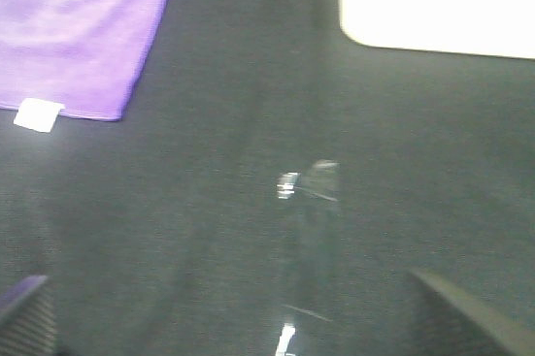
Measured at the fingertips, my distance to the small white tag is 35 centimeters.
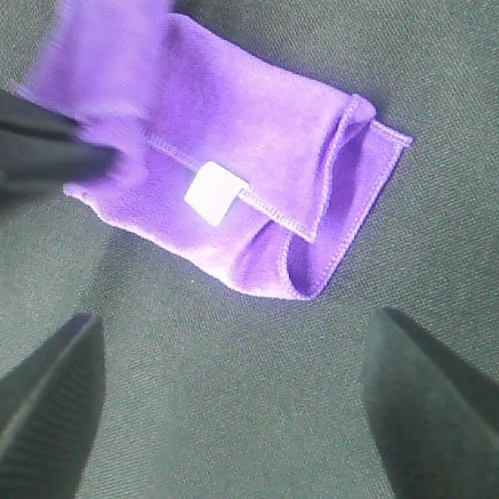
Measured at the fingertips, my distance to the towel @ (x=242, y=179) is 18 centimeters.
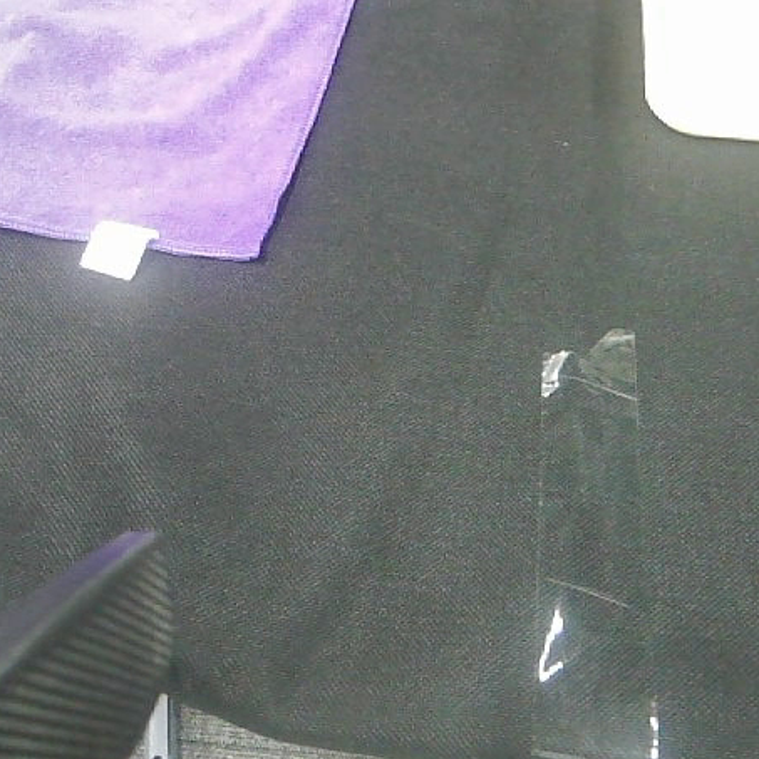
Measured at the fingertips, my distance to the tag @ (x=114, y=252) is 35 centimeters.
